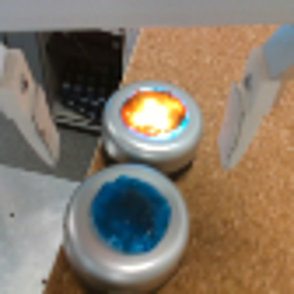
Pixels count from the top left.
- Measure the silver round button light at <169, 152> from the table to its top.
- approximately 1.6 inches
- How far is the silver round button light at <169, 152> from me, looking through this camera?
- approximately 9.1 inches
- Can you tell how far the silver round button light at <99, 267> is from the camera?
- approximately 7.2 inches
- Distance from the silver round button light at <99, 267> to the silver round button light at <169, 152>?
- approximately 3.3 inches
